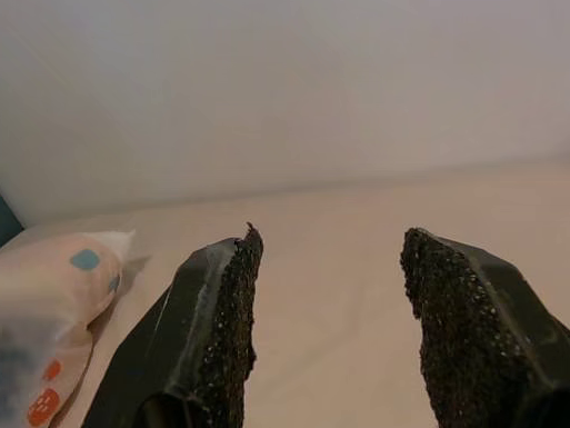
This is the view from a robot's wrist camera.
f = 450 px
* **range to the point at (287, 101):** 31.2 inches.
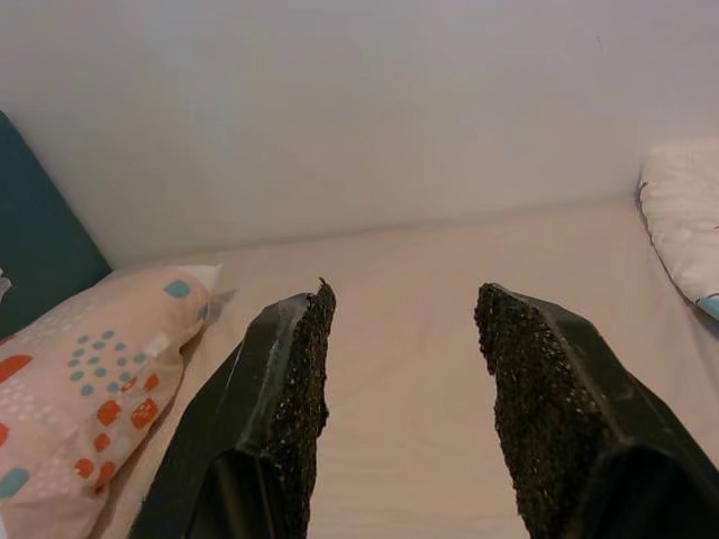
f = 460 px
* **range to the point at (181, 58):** 33.3 inches.
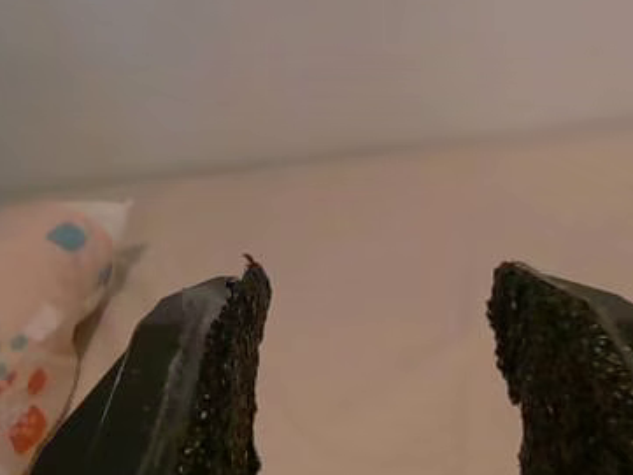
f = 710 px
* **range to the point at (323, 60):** 35.2 inches.
